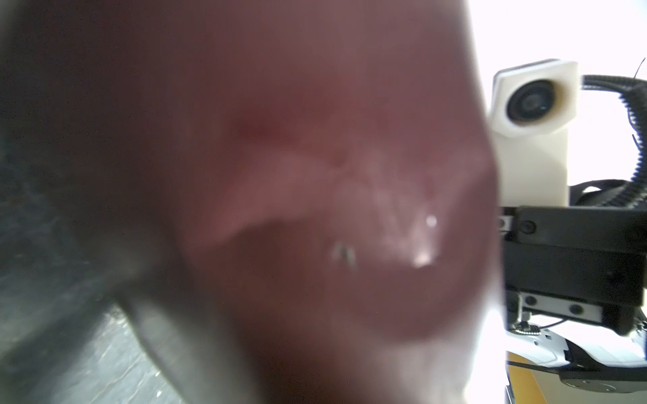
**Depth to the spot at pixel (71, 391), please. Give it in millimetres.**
71

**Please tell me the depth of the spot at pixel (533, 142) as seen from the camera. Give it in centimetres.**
13.0

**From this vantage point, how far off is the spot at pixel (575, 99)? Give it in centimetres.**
11.3

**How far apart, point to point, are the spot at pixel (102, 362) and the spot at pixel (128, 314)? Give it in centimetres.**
1.4

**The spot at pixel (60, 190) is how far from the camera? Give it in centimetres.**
6.6

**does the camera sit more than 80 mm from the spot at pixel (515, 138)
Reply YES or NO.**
YES.

